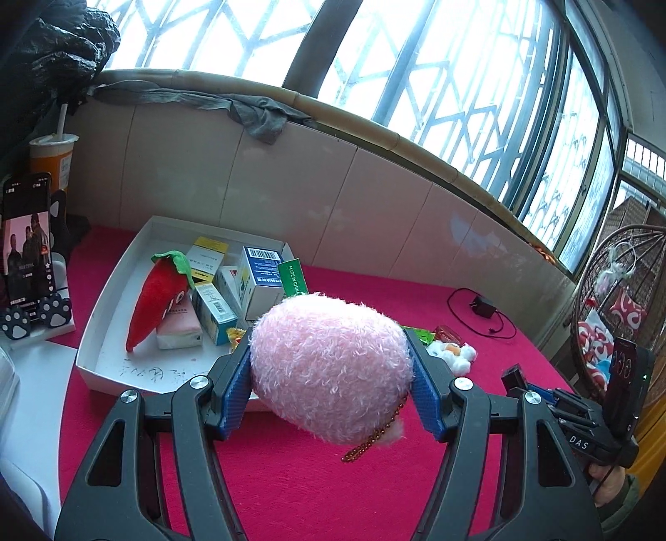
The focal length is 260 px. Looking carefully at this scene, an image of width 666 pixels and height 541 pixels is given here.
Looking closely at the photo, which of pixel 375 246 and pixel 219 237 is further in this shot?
pixel 375 246

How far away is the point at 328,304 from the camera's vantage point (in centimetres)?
10.3

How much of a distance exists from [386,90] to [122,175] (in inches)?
23.93

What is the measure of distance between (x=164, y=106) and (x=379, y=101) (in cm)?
48.9

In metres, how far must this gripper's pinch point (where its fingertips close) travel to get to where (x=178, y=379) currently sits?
0.18

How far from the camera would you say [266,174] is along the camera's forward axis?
39.6 centimetres

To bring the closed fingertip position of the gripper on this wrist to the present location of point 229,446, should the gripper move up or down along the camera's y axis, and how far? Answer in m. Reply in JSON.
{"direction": "down", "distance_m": 0.116}

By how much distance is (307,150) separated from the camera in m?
0.40

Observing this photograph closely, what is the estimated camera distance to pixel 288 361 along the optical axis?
0.282 ft

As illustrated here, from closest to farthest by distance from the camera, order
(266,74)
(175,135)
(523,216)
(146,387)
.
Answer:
1. (146,387)
2. (175,135)
3. (266,74)
4. (523,216)

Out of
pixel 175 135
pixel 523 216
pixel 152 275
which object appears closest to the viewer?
pixel 152 275

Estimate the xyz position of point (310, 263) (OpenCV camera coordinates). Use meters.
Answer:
(-0.038, -0.018, 0.518)

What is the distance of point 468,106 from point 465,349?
2.634 feet

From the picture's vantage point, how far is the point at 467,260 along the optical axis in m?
0.68

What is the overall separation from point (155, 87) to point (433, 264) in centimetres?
72.2

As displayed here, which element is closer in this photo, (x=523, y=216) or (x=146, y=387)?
(x=146, y=387)

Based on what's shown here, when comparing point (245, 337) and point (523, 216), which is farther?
point (523, 216)

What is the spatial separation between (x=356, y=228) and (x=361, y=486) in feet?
1.45

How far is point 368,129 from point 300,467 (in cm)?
52.1

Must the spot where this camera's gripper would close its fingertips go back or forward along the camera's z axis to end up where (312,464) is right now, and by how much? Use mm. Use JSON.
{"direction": "forward", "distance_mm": 57}

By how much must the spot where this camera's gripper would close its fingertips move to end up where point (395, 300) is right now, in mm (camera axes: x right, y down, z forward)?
(139, 24, 394)

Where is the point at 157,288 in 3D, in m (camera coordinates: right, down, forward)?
(-0.165, 0.015, 0.207)

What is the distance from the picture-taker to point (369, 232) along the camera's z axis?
20.58 inches

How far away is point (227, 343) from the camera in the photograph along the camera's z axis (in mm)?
266

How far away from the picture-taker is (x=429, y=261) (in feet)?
2.06

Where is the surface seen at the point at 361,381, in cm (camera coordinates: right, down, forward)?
(1.1, 3.7, 8.2)

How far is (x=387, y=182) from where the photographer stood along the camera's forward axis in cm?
47.2
